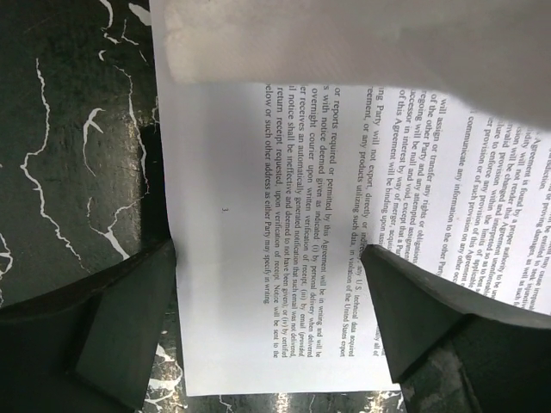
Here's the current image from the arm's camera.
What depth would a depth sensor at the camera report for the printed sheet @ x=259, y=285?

161 mm

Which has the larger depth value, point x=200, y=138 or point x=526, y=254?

point x=526, y=254

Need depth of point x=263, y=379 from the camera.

182 mm

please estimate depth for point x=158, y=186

143 mm

